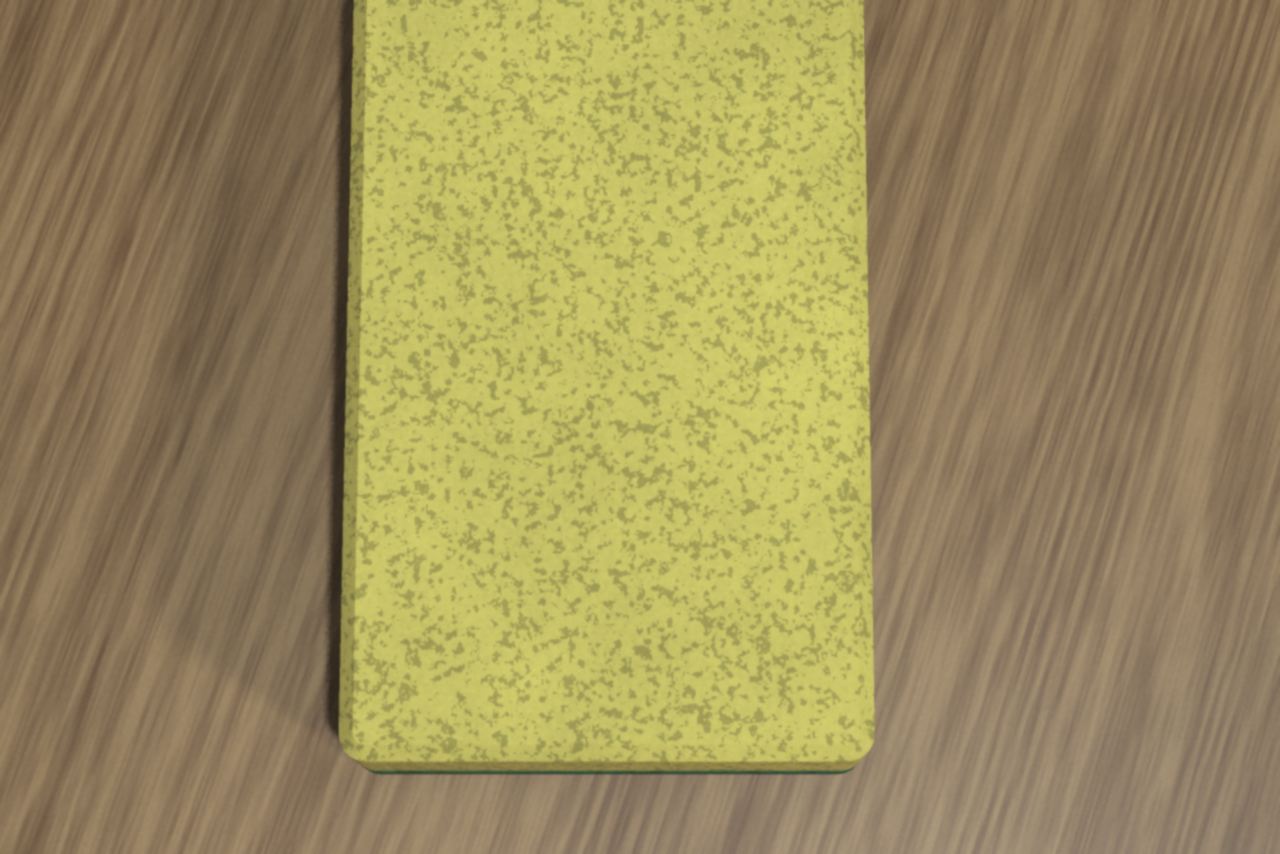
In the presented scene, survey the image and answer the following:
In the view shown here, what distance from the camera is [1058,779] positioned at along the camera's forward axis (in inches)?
15.83

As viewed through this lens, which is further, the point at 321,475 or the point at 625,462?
the point at 321,475

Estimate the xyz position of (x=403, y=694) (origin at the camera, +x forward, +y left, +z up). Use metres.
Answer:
(0.379, 0.031, -0.035)

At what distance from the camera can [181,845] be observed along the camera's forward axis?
1.315 ft

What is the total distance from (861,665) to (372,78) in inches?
4.09

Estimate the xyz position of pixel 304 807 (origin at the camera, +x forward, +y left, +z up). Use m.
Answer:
(0.402, 0.047, -0.053)

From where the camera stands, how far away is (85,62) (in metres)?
0.42

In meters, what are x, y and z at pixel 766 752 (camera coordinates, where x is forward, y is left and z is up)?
(0.378, -0.017, -0.043)

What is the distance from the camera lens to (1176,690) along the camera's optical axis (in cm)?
40.4

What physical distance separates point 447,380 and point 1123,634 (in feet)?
0.33

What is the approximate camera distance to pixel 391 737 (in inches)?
14.86

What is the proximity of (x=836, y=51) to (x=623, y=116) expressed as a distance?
0.03m

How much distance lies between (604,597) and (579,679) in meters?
0.01

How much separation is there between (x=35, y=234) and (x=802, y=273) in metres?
0.11

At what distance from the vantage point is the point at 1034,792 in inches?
15.81

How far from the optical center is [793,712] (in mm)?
378

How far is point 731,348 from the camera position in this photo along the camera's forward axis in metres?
0.39

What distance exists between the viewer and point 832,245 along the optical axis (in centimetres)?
39.0

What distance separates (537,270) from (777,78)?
0.04 meters
